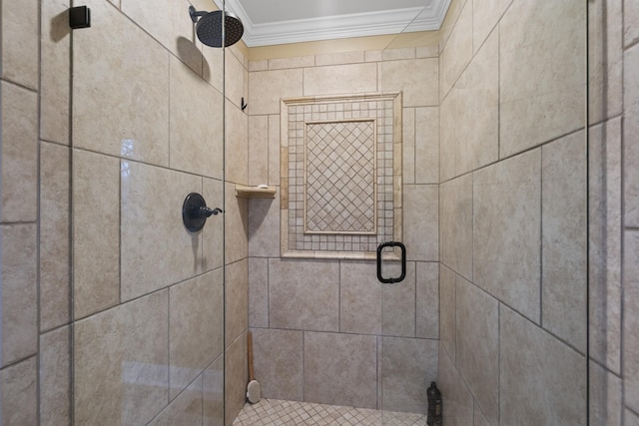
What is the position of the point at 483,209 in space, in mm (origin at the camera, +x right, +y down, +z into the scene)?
(519, -13, 854)

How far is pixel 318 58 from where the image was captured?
1.60 meters

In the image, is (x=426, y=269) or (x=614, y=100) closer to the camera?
(x=614, y=100)

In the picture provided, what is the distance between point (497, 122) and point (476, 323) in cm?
66

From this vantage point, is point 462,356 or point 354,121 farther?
point 354,121

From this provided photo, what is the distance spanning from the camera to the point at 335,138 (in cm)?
155

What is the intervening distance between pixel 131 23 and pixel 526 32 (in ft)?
3.31

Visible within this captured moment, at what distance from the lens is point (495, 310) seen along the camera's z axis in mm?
794

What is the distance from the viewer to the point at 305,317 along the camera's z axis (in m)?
1.60

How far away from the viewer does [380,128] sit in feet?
4.85

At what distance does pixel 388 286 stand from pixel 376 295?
14 centimetres

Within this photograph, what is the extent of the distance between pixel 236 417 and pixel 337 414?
22.1 inches

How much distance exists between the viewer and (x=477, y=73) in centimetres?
92

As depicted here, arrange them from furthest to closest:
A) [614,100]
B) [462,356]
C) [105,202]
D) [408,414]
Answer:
[408,414] → [462,356] → [105,202] → [614,100]

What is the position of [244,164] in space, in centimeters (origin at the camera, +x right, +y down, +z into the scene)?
(-45, -29, 160)

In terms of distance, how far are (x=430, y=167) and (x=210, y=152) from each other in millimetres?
1061

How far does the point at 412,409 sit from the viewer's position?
1361 millimetres

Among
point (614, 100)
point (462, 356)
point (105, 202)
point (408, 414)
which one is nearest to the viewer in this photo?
point (614, 100)

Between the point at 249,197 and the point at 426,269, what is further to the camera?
the point at 249,197

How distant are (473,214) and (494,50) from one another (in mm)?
515

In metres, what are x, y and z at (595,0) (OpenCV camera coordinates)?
(0.51, -0.39, 0.50)

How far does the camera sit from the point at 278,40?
162 centimetres

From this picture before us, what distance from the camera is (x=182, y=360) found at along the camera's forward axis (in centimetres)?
88
